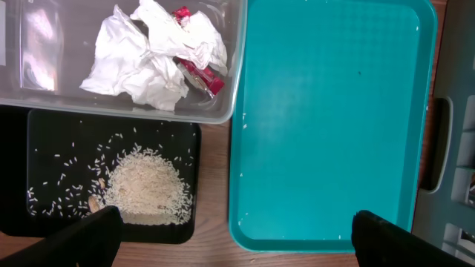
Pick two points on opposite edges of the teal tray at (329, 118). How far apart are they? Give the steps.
Real size ≈ 30.4 cm
Edges: (232, 120), (423, 129)
Size in the image = √((423 − 232)² + (129 − 120)²) = 191 px
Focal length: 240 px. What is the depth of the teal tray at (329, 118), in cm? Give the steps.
Depth = focal length × real size ÷ size in the image = 240 × 30.4 ÷ 191 = 38.2 cm
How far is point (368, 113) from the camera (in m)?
0.385
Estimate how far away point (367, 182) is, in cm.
39.8
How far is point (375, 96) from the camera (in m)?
0.383
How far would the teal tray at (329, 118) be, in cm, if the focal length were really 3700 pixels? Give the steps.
Depth = focal length × real size ÷ size in the image = 3700 × 30.4 ÷ 191 = 588.9 cm
